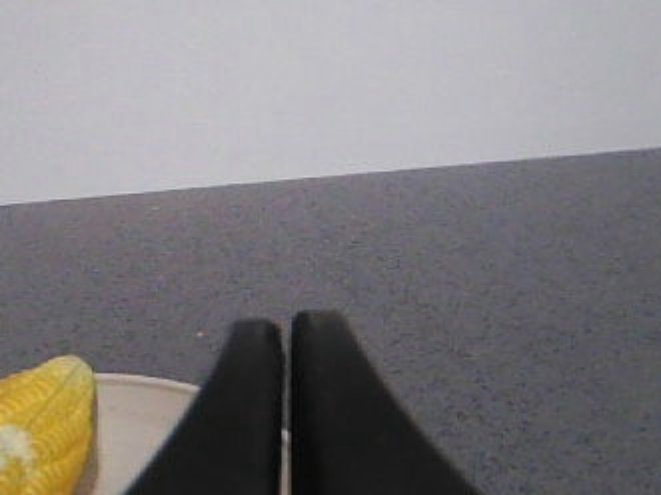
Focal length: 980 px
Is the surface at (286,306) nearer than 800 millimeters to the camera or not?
yes
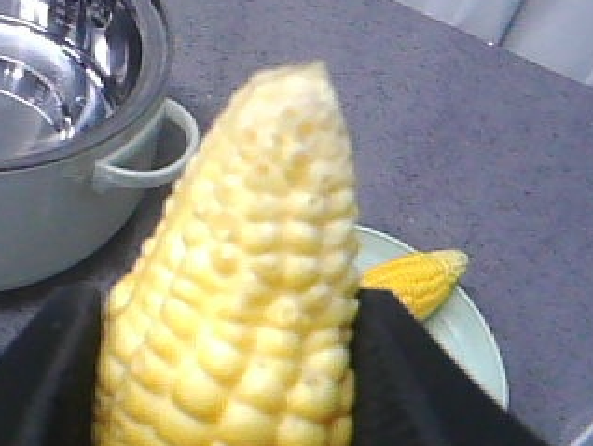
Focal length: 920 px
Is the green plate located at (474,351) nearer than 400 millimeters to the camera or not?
no
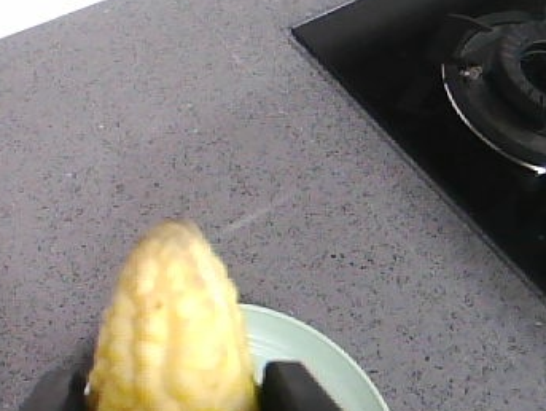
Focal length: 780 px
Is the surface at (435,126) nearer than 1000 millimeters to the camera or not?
yes
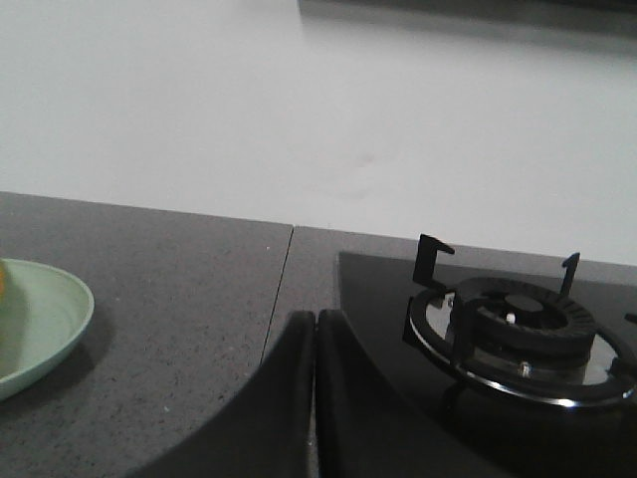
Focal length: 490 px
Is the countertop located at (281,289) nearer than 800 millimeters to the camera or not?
yes
